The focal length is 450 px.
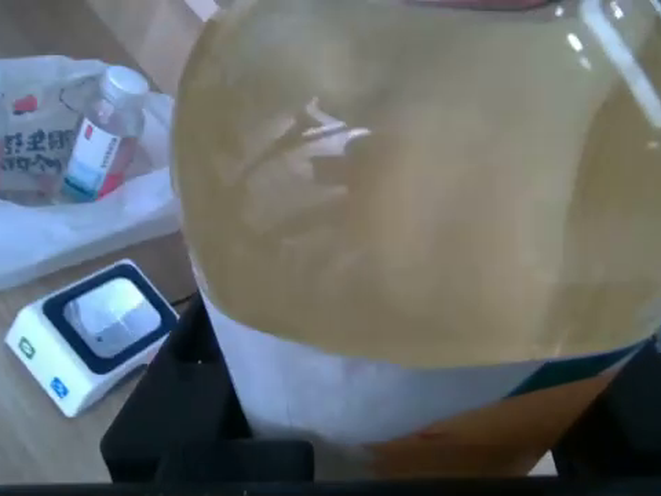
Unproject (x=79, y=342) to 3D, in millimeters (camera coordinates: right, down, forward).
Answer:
(-210, 79, 380)

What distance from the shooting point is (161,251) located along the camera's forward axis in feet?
1.727

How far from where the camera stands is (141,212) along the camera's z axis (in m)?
0.465

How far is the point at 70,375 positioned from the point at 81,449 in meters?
0.059

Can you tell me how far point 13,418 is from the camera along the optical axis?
350mm

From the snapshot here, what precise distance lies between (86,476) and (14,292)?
176 mm

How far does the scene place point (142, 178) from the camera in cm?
46.9

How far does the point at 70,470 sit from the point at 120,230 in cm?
21.4

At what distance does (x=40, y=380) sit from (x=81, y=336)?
4.6cm

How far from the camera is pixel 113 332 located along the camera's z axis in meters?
0.399

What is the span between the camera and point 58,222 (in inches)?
15.92

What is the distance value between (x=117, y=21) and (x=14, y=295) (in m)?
0.516

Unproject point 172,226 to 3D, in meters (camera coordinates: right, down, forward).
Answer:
(-0.182, -0.025, 0.527)

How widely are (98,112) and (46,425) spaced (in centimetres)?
26.5

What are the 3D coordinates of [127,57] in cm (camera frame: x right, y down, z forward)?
(-31.8, -30.0, 70.9)

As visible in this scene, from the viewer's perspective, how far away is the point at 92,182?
1.485ft

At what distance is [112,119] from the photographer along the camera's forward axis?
0.409m

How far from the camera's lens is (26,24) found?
0.631 metres
